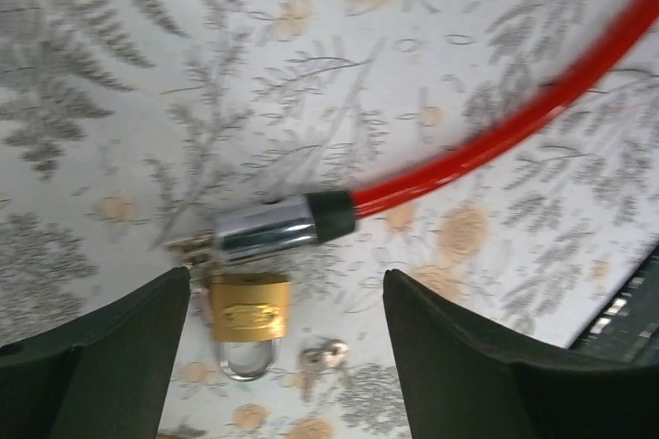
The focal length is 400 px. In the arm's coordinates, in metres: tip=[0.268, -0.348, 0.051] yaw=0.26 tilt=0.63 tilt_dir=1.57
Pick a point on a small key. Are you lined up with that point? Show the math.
Small key: pixel (313, 366)
Where the gripper would land if lowered straight down: (276, 252)
Error right in the picture ≈ 0.022 m
Error up in the picture ≈ -0.075 m
Picture right, in the arm's axes = (cos(yaw), sin(yaw)) = (cos(0.26), sin(0.26)) = (0.966, 0.257)
Picture up, in the arm's axes = (-sin(yaw), cos(yaw)) = (-0.257, 0.966)
Move = error right × picture right + error up × picture up = 0.022 × (0.966, 0.257) + (-0.075) × (-0.257, 0.966) = (0.041, -0.067) m
Target = tip + move = (0.268, -0.348) + (0.041, -0.067) = (0.309, -0.415) m
Distance to move = √(0.041² + (-0.067)²) = 0.079 m
Lined up (within 0.02 m)? 0.079 ≥ 0.02, so no
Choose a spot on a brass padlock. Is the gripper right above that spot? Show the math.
Brass padlock: pixel (248, 296)
Where the gripper would land if lowered straight down: (276, 252)
Error right in the picture ≈ -0.012 m
Error up in the picture ≈ -0.023 m
Picture right, in the arm's axes = (cos(yaw), sin(yaw)) = (cos(0.26), sin(0.26)) = (0.966, 0.257)
Picture up, in the arm's axes = (-sin(yaw), cos(yaw)) = (-0.257, 0.966)
Move = error right × picture right + error up × picture up = -0.012 × (0.966, 0.257) + (-0.023) × (-0.257, 0.966) = (-0.006, -0.025) m
Target = tip + move = (0.268, -0.348) + (-0.006, -0.025) = (0.262, -0.373) m
Distance to move = √((-0.006)² + (-0.025)²) = 0.026 m
Lined up (within 0.02 m)? 0.026 ≥ 0.02, so no
